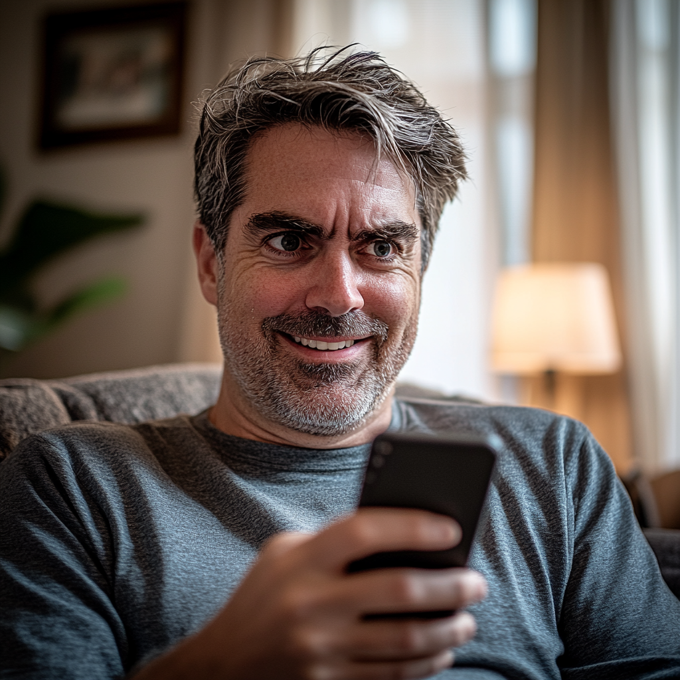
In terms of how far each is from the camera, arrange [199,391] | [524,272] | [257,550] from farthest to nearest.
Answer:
1. [524,272]
2. [199,391]
3. [257,550]

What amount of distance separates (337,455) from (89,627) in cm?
37

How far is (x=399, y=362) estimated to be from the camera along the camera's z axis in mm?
989

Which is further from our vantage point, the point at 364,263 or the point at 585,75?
the point at 585,75

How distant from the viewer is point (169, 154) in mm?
2988

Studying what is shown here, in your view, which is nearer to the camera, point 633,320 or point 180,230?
point 633,320

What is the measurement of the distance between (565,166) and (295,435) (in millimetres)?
1958

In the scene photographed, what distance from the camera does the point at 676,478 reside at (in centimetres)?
141

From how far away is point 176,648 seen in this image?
0.59m

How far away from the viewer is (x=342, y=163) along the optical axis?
0.92 metres

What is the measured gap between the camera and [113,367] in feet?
10.1

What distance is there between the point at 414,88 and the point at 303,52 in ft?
6.15

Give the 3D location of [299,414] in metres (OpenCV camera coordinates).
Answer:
(-0.05, 0.10, 0.91)

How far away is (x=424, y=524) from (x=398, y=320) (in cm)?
49

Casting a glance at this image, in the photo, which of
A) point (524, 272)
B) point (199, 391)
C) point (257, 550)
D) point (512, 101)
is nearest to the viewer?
point (257, 550)

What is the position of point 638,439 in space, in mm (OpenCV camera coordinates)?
(1039, 348, 2404)

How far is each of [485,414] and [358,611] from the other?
59 centimetres

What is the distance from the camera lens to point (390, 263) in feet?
3.19

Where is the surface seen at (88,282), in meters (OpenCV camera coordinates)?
(-1.12, -0.25, 3.06)

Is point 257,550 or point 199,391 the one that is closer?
point 257,550

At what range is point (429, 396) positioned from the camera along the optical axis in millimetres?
1259

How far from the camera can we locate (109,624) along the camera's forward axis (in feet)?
2.40

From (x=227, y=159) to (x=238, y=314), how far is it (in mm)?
229
